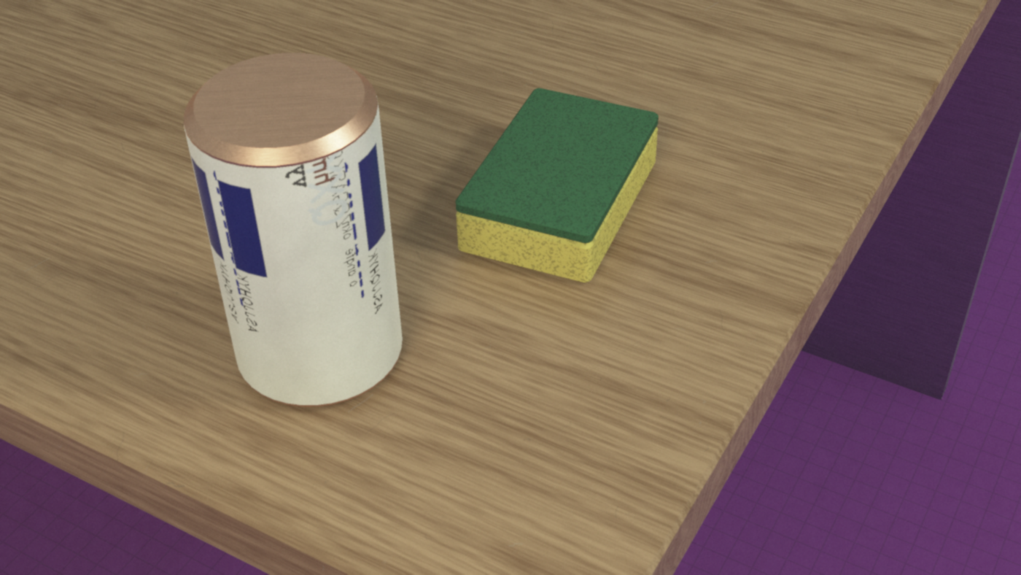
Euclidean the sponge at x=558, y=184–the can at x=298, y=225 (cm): 15
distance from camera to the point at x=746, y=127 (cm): 64
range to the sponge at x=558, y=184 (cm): 56
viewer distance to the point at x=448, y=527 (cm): 46
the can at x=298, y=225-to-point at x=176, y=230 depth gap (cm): 15
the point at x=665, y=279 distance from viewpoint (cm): 55
